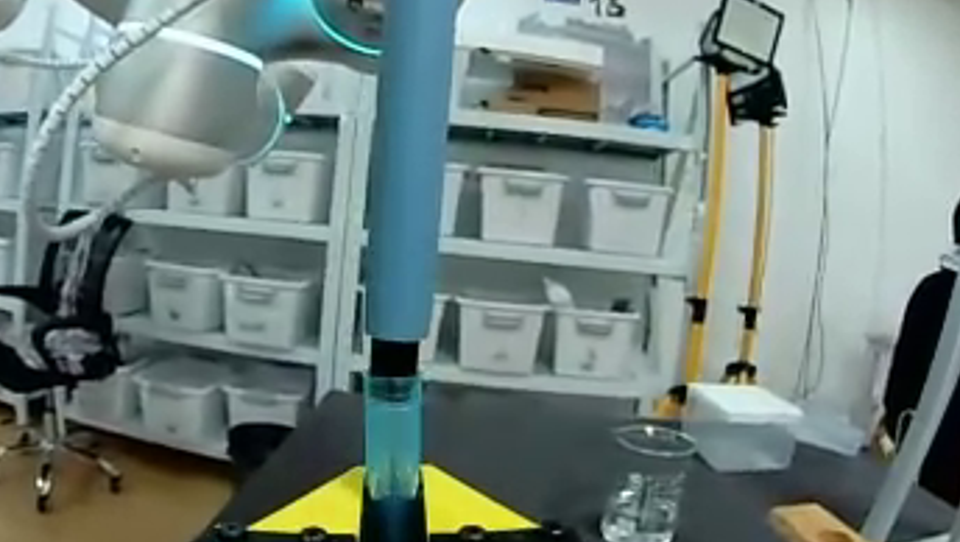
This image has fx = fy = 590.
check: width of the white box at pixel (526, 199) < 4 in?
no
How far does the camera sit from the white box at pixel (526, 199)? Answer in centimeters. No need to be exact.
185
